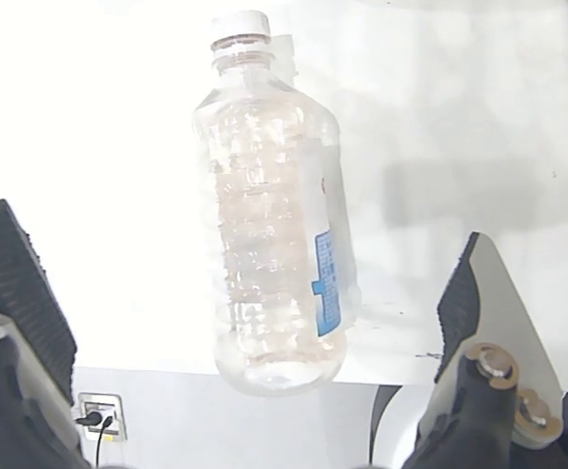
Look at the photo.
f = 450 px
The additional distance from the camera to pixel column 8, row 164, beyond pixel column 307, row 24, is 4.5 cm.
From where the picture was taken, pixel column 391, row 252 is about 24.3 cm away.
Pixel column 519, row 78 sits 22.1 cm from the camera.
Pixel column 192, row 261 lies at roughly 26.6 cm from the camera.
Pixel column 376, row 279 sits 24.7 cm from the camera.
